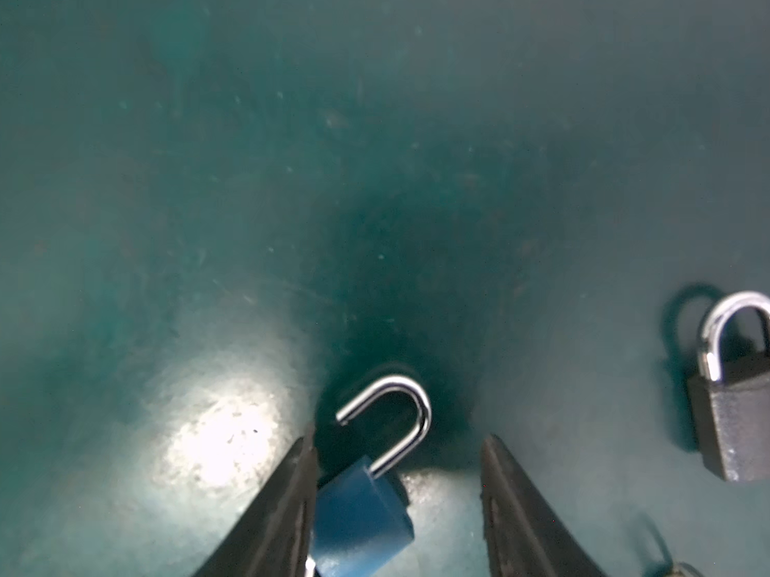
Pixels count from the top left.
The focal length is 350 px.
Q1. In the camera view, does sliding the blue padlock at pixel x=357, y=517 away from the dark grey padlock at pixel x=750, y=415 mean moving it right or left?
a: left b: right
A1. a

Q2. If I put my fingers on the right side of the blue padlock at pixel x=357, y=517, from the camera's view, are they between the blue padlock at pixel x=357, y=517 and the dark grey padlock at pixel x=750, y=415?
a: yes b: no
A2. a

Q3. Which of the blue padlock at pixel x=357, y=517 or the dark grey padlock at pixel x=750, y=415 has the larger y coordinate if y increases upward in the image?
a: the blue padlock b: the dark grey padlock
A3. b

